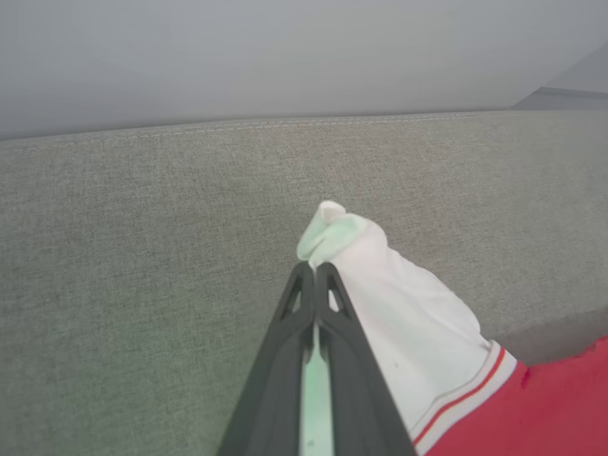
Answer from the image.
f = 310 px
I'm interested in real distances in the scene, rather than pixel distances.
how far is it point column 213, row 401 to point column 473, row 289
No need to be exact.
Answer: around 170 mm
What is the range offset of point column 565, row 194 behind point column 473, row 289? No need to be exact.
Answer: around 58 mm
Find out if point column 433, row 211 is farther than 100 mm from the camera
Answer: yes
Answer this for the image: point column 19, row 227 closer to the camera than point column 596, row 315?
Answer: yes
